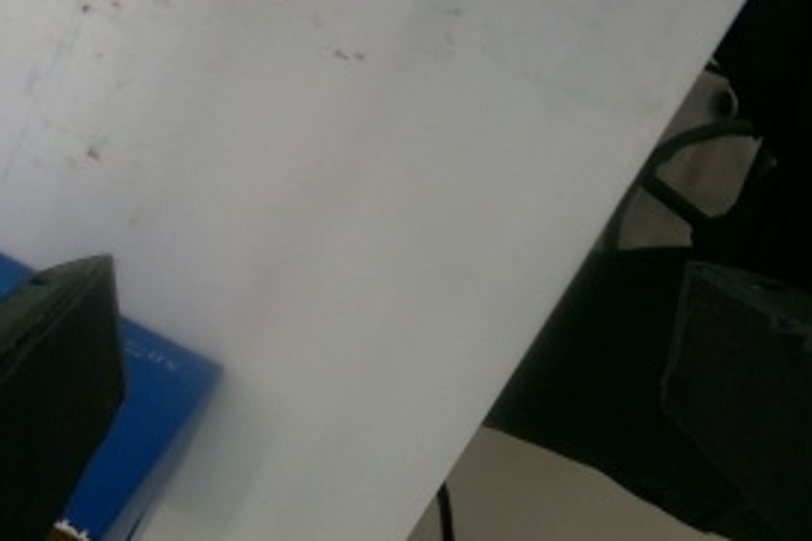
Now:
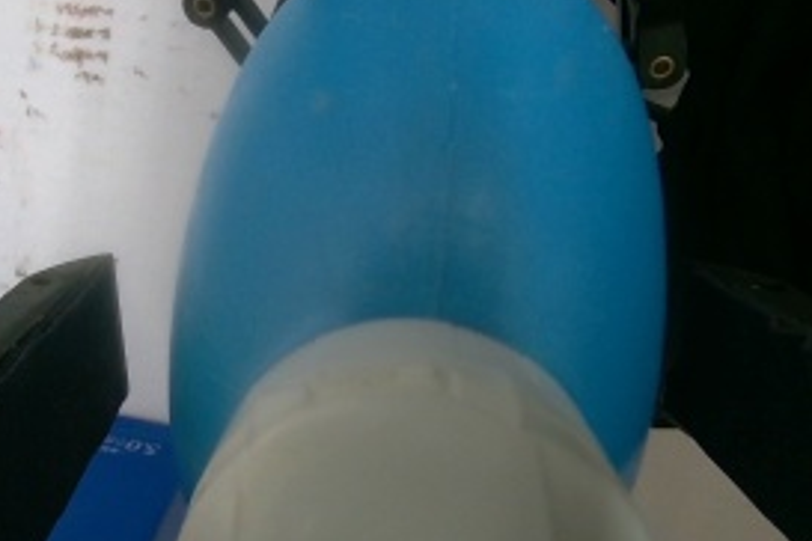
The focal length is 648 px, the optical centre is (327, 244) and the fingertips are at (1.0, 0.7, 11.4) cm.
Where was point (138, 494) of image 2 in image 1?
[159, 399]
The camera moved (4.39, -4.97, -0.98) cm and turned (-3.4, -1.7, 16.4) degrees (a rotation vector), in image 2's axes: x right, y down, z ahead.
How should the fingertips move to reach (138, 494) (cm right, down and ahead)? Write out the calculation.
Same point in image 1: (159, 399)
Lens distortion: small
Corrected for the turn = (159, 399) rotated by (3.4, 1.7, -16.4) degrees = (225, 396)
Shift in y = 396 − 494 = -98 px
Pixels from centre = 396 − 244 = 152 px
Depth = (focal length × move down − pixels from centre × move ahead) / shift = (648 × (-4.97) − 152 × (-0.98)) / (-98) = (-3220.56 − (-148.96)) / (-98) = -3071.6 / (-98) = 31.3 cm
Right of the camera = (x − centre x) × depth / focal length = (138 − 327) × 31.3 / 648 = -9.1 cm
Down from the camera = (y − centre y) × depth / focal length = (494 − 244) × 31.3 / 648 = 12.1 cm
From the fingertips = (right, down, depth) − fingertips = (-9.1, 12.1, 31.3) − (1.0, 0.7, 11.4) = (-10.1, 11.4, 19.9) cm
Between the fingers? no
